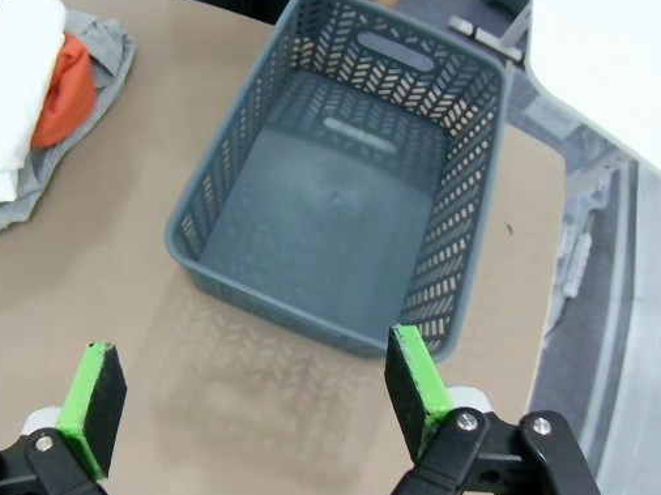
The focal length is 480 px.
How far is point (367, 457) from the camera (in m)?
0.397
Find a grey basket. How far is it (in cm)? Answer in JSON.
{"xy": [328, 217], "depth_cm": 47.0}
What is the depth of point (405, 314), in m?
0.429
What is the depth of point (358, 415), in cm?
41.0
